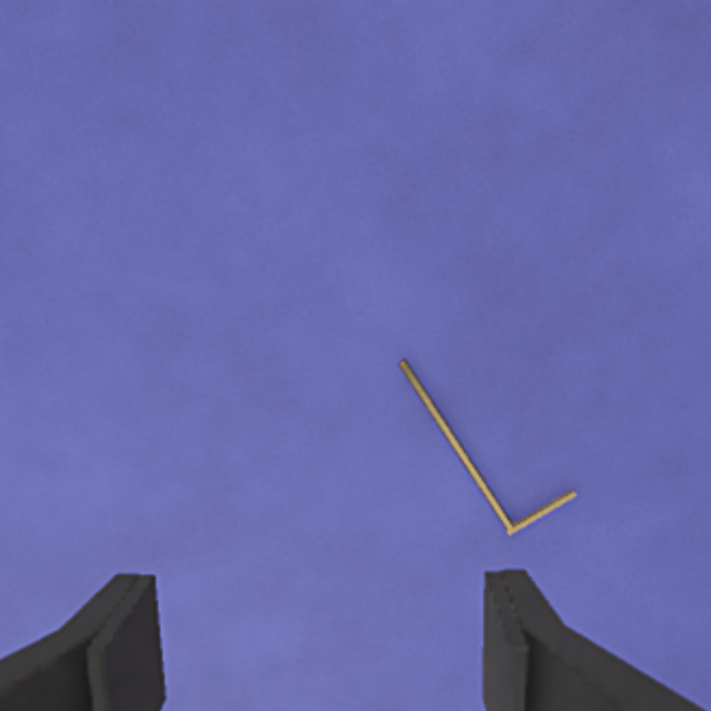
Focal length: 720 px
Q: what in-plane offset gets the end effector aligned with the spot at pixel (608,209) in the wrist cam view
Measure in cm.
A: right 7.7 cm, up 7.6 cm
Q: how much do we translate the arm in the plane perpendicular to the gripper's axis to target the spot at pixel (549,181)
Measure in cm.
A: right 5.9 cm, up 8.4 cm
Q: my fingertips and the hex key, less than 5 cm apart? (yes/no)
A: no
